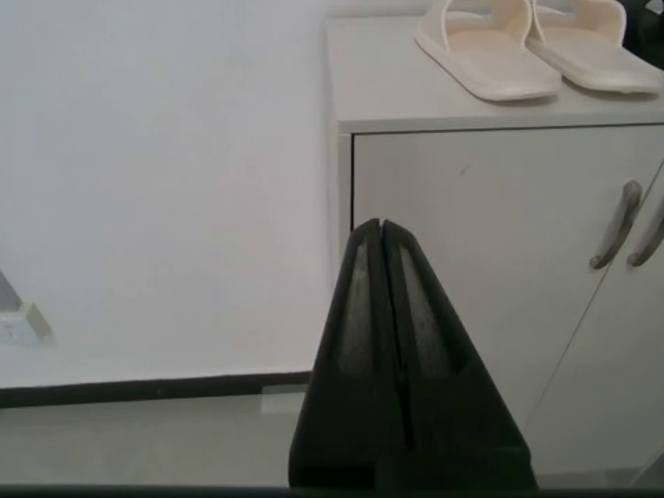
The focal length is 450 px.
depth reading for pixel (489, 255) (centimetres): 38
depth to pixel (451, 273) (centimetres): 39
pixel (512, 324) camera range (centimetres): 44
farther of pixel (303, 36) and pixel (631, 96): pixel (303, 36)
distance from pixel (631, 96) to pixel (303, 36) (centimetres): 35
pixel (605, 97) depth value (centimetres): 33
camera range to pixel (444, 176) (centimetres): 33
